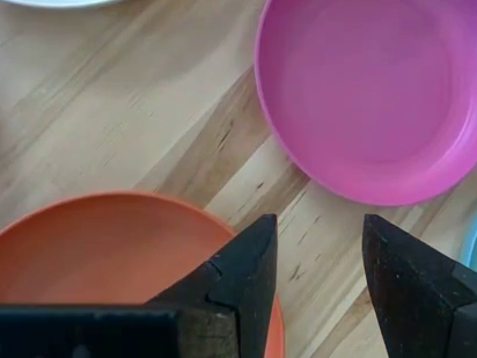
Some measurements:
Operator question: how far should I jog the arm left/right and up/down to center on the orange plate seen at (104, 248)? [inches] Roughly is fine.
left 5, down 3
what in-plane offset gets the end effector aligned with the pink plate seen at (379, 52) in the wrist cam view
[inches] Roughly is fine.
right 2, up 2
how far till the fingertips are even with the orange plate seen at (104, 248)
[inches] Roughly is fine. Number only.
4
How far away along the pointing direction is the pink plate seen at (379, 52) from the gripper fingertips? [inches] Roughly is fine. Number only.
8
